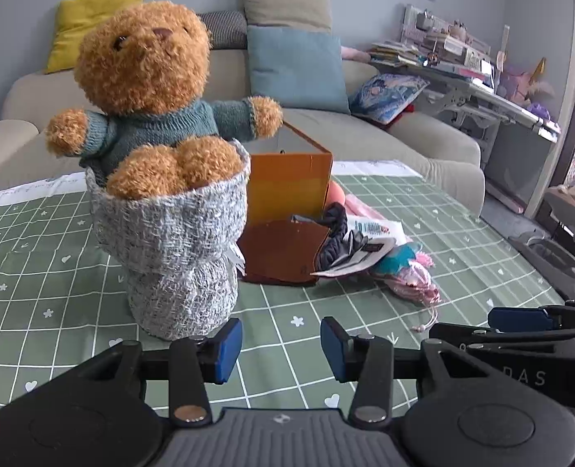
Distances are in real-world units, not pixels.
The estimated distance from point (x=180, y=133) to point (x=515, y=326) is 278 mm.
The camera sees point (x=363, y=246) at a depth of 379 mm.
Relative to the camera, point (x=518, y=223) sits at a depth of 1587 mm.
